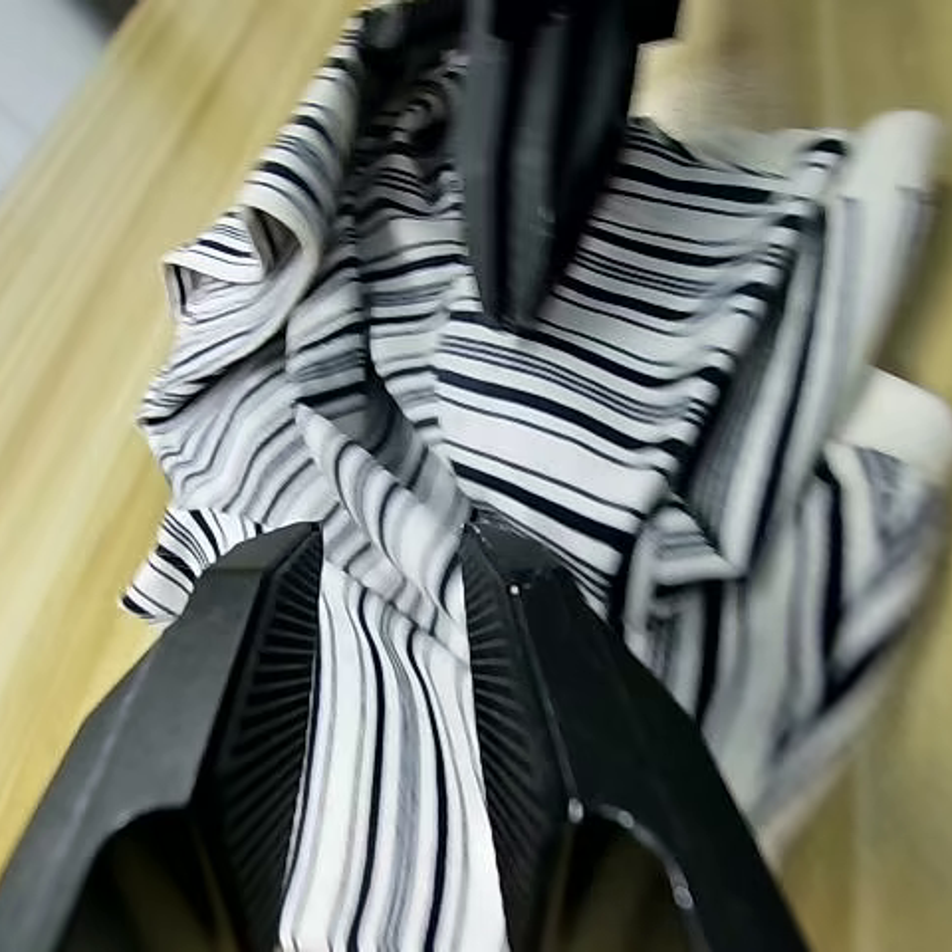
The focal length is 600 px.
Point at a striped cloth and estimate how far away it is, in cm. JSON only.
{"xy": [651, 431], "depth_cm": 13.1}
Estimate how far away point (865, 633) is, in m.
0.103
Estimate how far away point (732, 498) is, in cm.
12.0
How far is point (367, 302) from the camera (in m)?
0.200
